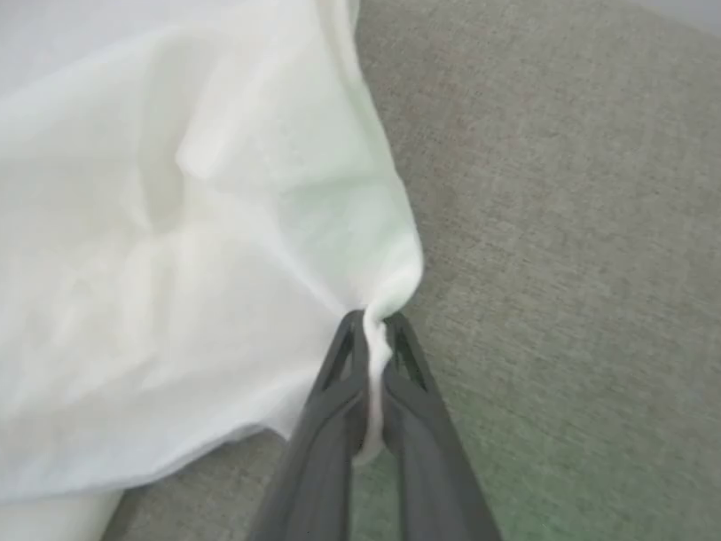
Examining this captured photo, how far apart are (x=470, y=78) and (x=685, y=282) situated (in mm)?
89

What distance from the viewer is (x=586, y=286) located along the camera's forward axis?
11.6 cm

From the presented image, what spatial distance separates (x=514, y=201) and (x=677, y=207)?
0.051 metres

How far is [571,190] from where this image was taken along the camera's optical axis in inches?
4.99

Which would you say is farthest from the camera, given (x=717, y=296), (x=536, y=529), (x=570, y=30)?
(x=570, y=30)

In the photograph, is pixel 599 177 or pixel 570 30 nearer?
pixel 599 177

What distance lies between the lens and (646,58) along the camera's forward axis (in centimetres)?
15.4

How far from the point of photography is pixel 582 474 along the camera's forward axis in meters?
0.100

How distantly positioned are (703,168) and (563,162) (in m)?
0.048

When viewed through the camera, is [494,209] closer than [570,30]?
Yes

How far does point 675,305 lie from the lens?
11.6 cm

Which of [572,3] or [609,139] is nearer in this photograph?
[609,139]

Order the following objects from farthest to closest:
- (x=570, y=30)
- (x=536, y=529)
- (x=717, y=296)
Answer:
(x=570, y=30) → (x=717, y=296) → (x=536, y=529)

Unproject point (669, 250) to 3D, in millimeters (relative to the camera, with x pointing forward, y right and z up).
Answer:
(121, 88, 6)

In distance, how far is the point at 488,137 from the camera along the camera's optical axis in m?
0.132

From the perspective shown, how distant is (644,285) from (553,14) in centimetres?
10.9

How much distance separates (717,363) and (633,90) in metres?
0.093

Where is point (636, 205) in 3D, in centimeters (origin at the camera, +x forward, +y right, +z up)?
(12.6, 8.1, 1.9)

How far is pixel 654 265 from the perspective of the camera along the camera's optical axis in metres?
0.119

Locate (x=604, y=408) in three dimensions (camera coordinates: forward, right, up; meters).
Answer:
(0.106, 0.060, -0.034)

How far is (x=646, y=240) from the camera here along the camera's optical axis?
0.400 feet

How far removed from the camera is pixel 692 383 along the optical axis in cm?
10.9

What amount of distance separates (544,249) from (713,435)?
0.062m
